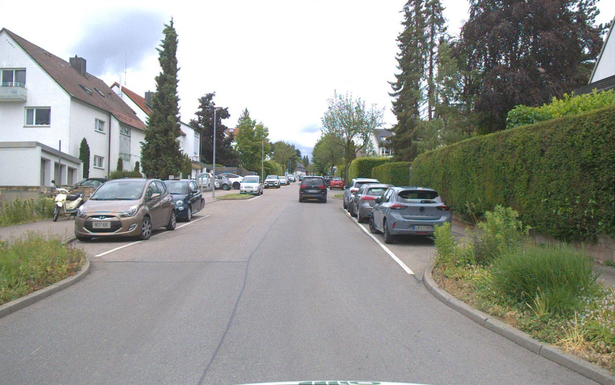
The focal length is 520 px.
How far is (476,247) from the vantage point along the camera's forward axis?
28.7 feet

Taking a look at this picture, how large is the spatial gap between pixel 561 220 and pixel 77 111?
35.2 m

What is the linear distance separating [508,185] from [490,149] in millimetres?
1597

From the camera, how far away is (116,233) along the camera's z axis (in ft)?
42.4

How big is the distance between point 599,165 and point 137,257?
9.07m

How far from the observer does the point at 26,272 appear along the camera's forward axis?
737cm

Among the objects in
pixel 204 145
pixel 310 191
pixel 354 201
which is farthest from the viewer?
pixel 204 145

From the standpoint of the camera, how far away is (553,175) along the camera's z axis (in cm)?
1113

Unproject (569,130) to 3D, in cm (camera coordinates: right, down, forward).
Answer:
(522, -114, 1053)

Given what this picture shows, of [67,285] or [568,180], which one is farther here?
[568,180]

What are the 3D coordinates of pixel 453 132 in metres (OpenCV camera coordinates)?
(9.35, -3.57, 34.34)

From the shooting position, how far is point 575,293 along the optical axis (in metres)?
6.03

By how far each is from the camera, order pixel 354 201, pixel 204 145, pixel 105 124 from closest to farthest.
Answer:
pixel 354 201
pixel 105 124
pixel 204 145

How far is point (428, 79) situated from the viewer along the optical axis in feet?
121

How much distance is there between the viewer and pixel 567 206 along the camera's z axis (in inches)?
419

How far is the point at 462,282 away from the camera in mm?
7893

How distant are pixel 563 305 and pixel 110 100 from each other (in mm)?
46079

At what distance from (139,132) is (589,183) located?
42.4 metres

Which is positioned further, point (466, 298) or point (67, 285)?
point (67, 285)

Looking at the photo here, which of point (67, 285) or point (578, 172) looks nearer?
point (67, 285)

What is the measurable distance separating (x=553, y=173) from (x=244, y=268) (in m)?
6.82

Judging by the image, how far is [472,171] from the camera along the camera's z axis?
16.4 m

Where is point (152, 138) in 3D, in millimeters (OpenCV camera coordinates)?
(-12406, -3782, 40046)
